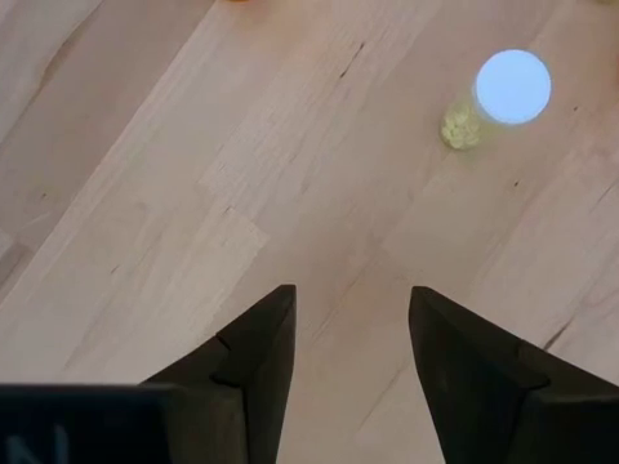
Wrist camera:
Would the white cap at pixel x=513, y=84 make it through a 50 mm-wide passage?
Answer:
Yes.
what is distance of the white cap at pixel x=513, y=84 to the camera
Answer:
Its depth is about 147 mm.
